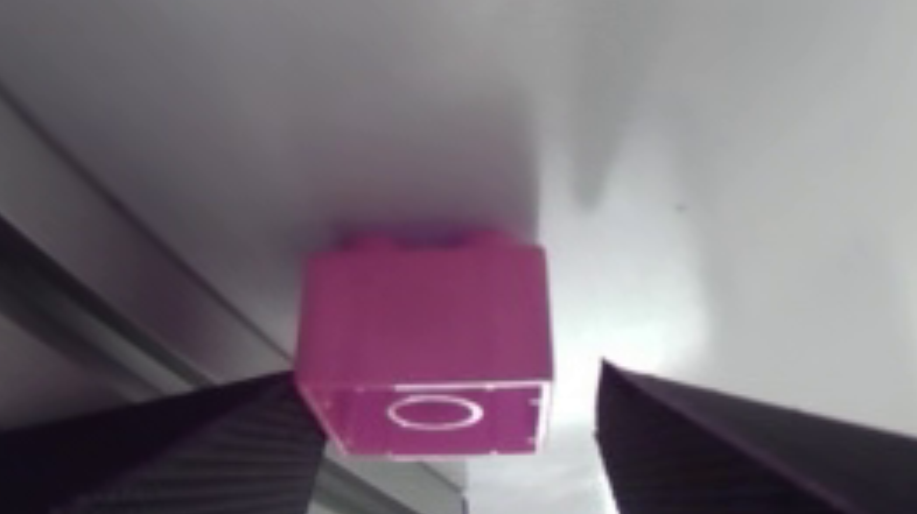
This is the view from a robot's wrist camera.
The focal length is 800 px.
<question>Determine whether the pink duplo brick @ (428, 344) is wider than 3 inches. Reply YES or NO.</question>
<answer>NO.</answer>
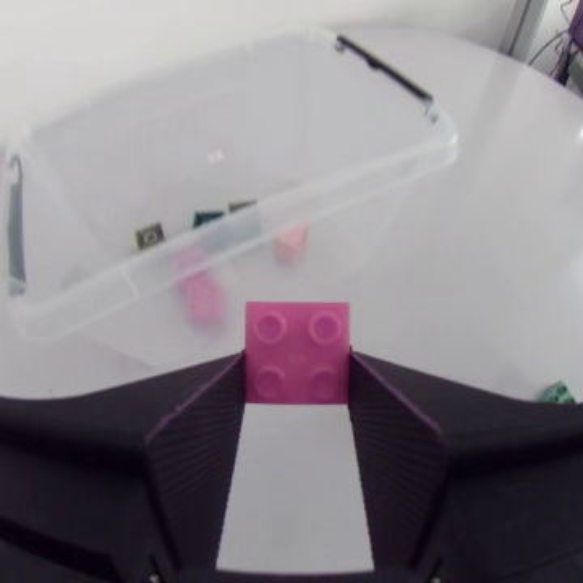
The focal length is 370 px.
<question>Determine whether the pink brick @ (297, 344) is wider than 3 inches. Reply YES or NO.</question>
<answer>NO.</answer>
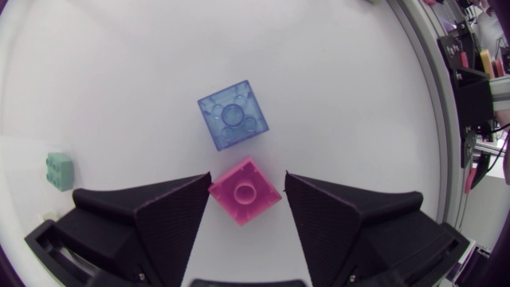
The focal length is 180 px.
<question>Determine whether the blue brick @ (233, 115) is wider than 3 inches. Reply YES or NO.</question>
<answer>NO.</answer>
